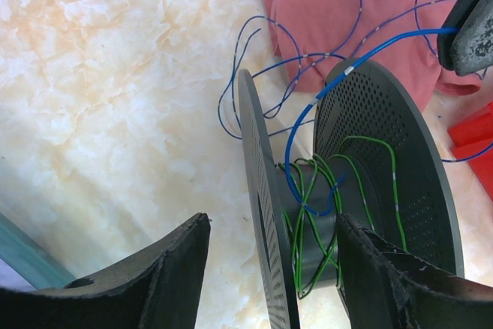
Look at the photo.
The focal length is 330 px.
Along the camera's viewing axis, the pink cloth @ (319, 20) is 0.281 metres out.
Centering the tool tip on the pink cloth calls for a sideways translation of 0.040 metres right.
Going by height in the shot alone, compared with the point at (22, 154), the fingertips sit lower.
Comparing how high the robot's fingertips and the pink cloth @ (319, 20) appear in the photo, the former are lower.
